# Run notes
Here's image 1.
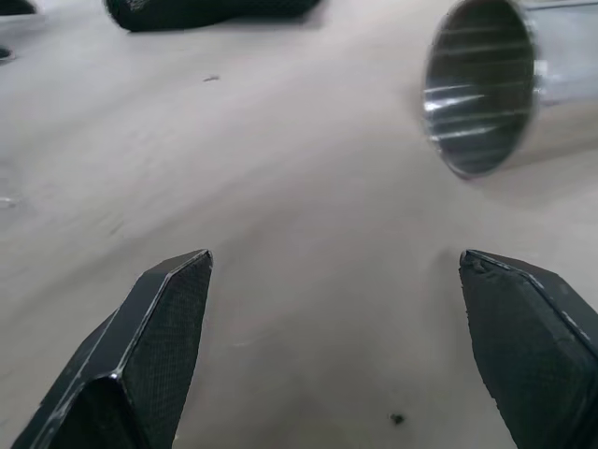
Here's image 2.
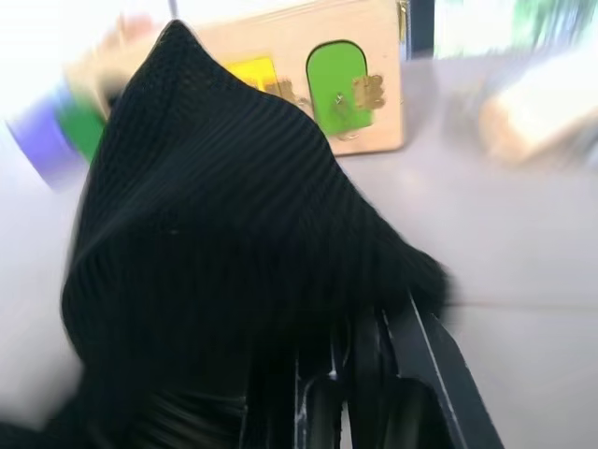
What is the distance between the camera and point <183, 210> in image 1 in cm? 14.2 centimetres.
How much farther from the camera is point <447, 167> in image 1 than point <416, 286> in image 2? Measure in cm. 7.1 centimetres.
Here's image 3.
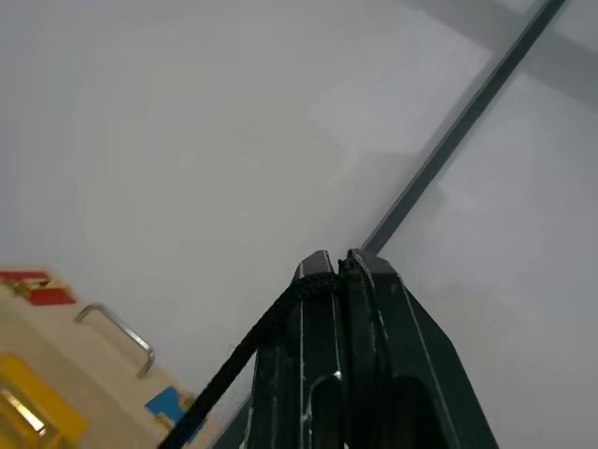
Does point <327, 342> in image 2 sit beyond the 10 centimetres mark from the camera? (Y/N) N.
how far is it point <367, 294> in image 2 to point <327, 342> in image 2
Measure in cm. 1.1 centimetres.
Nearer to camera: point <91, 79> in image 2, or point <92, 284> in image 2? Point <92, 284> in image 2.
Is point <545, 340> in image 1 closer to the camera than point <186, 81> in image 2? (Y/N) Y.
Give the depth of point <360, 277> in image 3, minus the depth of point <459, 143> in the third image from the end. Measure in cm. -6.5 centimetres.
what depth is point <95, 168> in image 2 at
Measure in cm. 8.9 centimetres.
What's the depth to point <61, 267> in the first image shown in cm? 12.9 centimetres.
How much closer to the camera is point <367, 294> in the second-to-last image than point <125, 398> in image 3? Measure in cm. 27.6 centimetres.
